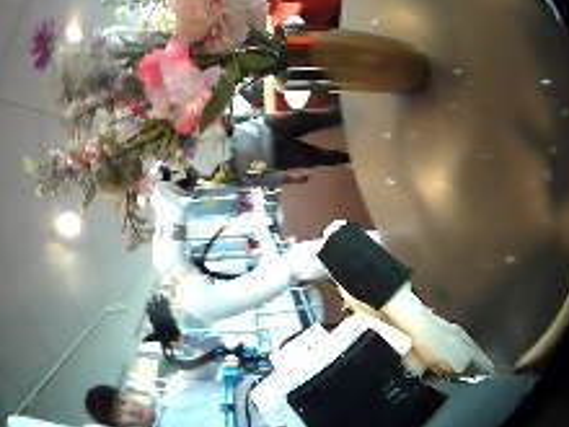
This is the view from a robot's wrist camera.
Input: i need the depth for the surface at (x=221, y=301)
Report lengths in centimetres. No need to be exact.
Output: 42
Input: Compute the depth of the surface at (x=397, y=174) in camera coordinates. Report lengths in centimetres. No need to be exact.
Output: 43
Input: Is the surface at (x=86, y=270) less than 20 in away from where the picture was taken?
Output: No.
